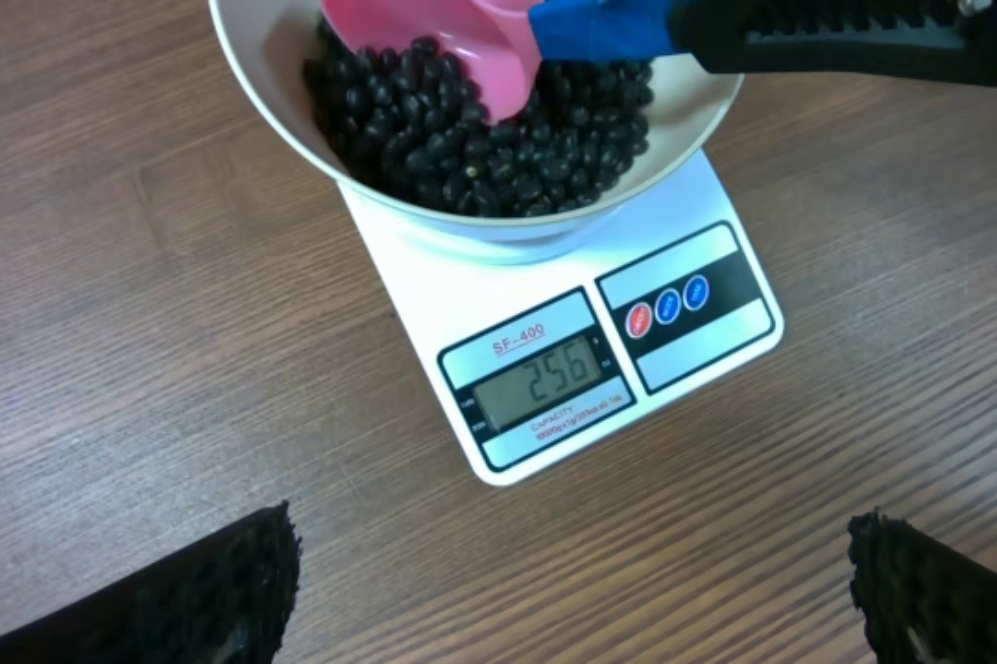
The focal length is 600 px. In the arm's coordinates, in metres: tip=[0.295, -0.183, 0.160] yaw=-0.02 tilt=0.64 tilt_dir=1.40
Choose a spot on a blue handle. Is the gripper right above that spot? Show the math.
Blue handle: at (597, 30)
Going straight down, the gripper lands at: (542, 476)
Offset right in the image ≈ 0.008 m
Offset up in the image ≈ 0.128 m
Image right, in the arm's axes = (cos(yaw), sin(yaw)) = (cos(-0.02), sin(-0.02)) = (1.000, -0.020)
Image up, in the arm's axes = (-sin(yaw), cos(yaw)) = (0.020, 1.000)
Move = offset right × image right + offset up × image up = 0.008 × (1.000, -0.020) + 0.128 × (0.020, 1.000) = (0.011, 0.128) m
Goal = tip + move = (0.295, -0.183) + (0.011, 0.128) = (0.306, -0.055) m
Distance to move = √(0.011² + 0.128²) = 0.128 m
Lined up (within 0.02 m)? 0.128 ≥ 0.02, so no
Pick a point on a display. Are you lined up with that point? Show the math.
Display: at (556, 371)
Going straight down, the gripper lands at: (542, 476)
Offset right in the image ≈ 0.005 m
Offset up in the image ≈ 0.045 m
Image right, in the arm's axes = (cos(yaw), sin(yaw)) = (cos(-0.02), sin(-0.02)) = (1.000, -0.020)
Image up, in the arm's axes = (-sin(yaw), cos(yaw)) = (0.020, 1.000)
Move = offset right × image right + offset up × image up = 0.005 × (1.000, -0.020) + 0.045 × (0.020, 1.000) = (0.006, 0.045) m
Goal = tip + move = (0.295, -0.183) + (0.006, 0.045) = (0.301, -0.138) m
Distance to move = √(0.006² + 0.045²) = 0.045 m
Lined up (within 0.02 m)? 0.045 ≥ 0.02, so no
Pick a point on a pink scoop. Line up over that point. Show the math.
Pink scoop: at (482, 30)
Going straight down, the gripper lands at: (542, 476)
Offset right in the image ≈ -0.027 m
Offset up in the image ≈ 0.155 m
Image right, in the arm's axes = (cos(yaw), sin(yaw)) = (cos(-0.02), sin(-0.02)) = (1.000, -0.020)
Image up, in the arm's axes = (-sin(yaw), cos(yaw)) = (0.020, 1.000)
Move = offset right × image right + offset up × image up = -0.027 × (1.000, -0.020) + 0.155 × (0.020, 1.000) = (-0.024, 0.156) m
Goal = tip + move = (0.295, -0.183) + (-0.024, 0.156) = (0.271, -0.027) m
Distance to move = √((-0.024)² + 0.156²) = 0.158 m
Lined up before the move (within 0.02 m)? 0.158 ≥ 0.02, so no
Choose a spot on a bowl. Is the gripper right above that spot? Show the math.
Bowl: at (264, 26)
Going straight down, the gripper lands at: (542, 476)
Offset right in the image ≈ -0.097 m
Offset up in the image ≈ 0.149 m
Image right, in the arm's axes = (cos(yaw), sin(yaw)) = (cos(-0.02), sin(-0.02)) = (1.000, -0.020)
Image up, in the arm's axes = (-sin(yaw), cos(yaw)) = (0.020, 1.000)
Move = offset right × image right + offset up × image up = -0.097 × (1.000, -0.020) + 0.149 × (0.020, 1.000) = (-0.094, 0.151) m
Goal = tip + move = (0.295, -0.183) + (-0.094, 0.151) = (0.201, -0.032) m
Distance to move = √((-0.094)² + 0.151²) = 0.178 m
Lined up (within 0.02 m)? 0.178 ≥ 0.02, so no
